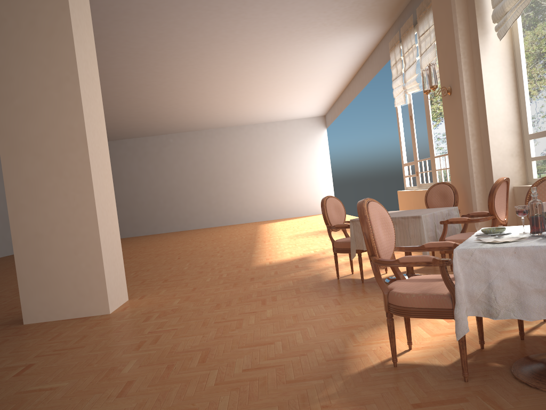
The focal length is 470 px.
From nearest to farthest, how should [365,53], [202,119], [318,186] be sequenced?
1. [365,53]
2. [202,119]
3. [318,186]

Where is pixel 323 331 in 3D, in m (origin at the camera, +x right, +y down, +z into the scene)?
(0.37, 0.86, 3.40)

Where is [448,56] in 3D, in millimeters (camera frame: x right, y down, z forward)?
(1981, -1733, 5331)

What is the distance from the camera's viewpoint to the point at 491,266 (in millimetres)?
2026

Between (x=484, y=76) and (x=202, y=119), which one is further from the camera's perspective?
(x=202, y=119)

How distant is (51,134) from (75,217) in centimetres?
88

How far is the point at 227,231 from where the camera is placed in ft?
50.8

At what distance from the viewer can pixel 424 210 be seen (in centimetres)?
481

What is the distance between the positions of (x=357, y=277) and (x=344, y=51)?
6868 millimetres

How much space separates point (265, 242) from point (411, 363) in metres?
7.85

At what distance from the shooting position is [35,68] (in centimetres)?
479

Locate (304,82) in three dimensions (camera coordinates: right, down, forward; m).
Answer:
(0.86, -3.54, 13.08)

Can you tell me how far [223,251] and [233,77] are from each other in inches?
180

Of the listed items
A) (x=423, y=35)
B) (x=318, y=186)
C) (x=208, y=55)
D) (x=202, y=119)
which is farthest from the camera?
(x=318, y=186)

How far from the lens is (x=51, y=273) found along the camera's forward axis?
191 inches

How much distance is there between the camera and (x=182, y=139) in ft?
63.6

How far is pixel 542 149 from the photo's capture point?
4630 millimetres

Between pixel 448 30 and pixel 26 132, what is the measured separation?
4.64 m

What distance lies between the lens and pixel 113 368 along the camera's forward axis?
3.14 meters

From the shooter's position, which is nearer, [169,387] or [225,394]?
[225,394]

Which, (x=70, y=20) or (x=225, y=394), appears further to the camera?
(x=70, y=20)

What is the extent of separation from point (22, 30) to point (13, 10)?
0.21 m

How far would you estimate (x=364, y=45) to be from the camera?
1029 centimetres
